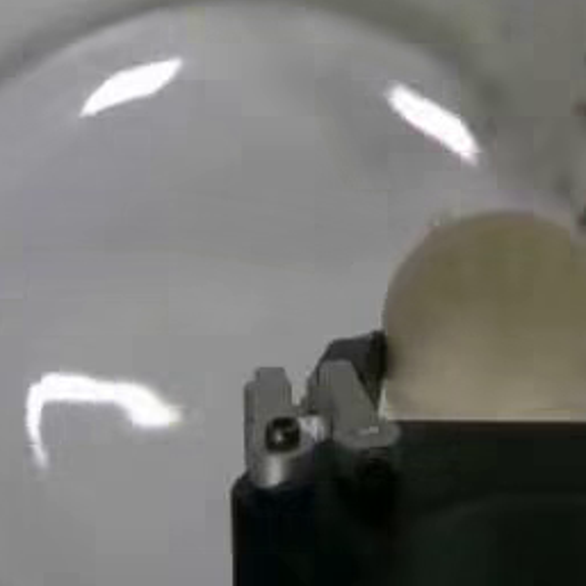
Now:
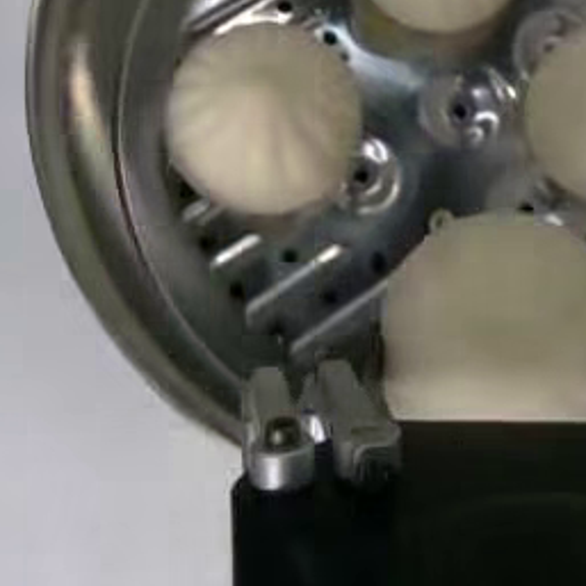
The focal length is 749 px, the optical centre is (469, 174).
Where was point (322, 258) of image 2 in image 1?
out of view
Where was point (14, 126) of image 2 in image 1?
out of view
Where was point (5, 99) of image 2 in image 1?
out of view
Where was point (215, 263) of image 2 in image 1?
out of view
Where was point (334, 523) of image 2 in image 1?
on the gripper
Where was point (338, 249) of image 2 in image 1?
out of view
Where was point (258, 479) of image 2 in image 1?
on the gripper
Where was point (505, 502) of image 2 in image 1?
on the gripper
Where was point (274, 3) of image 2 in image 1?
out of view
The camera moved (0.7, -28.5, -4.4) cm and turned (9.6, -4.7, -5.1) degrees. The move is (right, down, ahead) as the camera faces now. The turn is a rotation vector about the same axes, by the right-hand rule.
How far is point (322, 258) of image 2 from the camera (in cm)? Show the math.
Same point in image 1: out of view, so can't triangulate
Depth ≈ 31.0 cm
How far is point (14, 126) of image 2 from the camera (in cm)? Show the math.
Same point in image 1: out of view, so can't triangulate
Depth ≈ 44.5 cm
